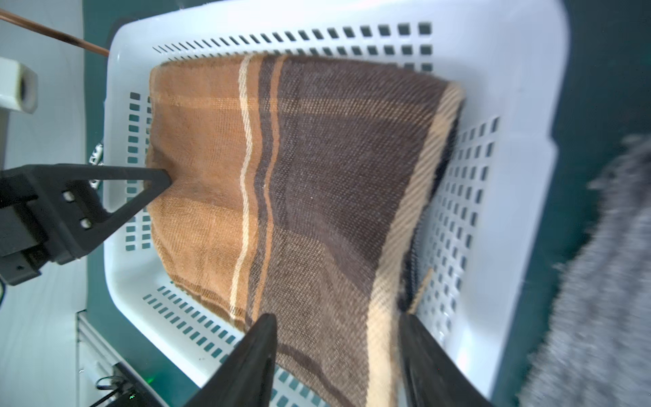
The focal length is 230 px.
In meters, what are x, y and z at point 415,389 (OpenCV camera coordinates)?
(0.031, 0.061, 0.080)

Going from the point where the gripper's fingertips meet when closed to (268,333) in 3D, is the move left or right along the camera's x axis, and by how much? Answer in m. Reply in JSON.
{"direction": "left", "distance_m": 0.027}

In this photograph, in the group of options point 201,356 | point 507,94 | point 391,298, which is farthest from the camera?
point 201,356

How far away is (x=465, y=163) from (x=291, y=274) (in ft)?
0.448

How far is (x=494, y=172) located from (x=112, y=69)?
0.313 meters

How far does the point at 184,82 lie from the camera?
19.8 cm

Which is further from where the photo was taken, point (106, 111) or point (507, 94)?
point (106, 111)

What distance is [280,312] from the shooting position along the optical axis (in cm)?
17.7

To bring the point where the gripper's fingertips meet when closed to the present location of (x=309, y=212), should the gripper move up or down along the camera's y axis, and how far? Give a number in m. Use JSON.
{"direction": "up", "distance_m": 0.044}

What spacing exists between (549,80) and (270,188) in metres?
0.162

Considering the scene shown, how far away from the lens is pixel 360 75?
0.426ft

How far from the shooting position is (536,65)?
0.092m

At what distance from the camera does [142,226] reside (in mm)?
259

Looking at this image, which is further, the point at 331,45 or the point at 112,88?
the point at 112,88

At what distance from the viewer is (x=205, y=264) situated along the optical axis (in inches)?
8.61

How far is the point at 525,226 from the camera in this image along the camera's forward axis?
3.57 inches

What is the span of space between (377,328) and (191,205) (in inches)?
7.50

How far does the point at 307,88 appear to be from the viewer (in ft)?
0.482

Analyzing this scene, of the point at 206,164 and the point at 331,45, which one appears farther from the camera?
the point at 206,164

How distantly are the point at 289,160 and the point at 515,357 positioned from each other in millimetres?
223

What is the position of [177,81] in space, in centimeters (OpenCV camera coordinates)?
(-13.3, -10.0, 20.3)

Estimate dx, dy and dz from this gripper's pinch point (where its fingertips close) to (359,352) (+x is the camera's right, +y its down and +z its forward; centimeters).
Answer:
(1.5, 3.2, 4.1)

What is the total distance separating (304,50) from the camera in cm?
15.8

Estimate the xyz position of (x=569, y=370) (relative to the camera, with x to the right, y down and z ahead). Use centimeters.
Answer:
(16.1, 10.4, 15.1)

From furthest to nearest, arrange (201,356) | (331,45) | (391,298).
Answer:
(201,356)
(331,45)
(391,298)

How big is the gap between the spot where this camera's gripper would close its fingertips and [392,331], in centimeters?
4.5

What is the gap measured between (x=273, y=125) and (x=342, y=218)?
0.083m
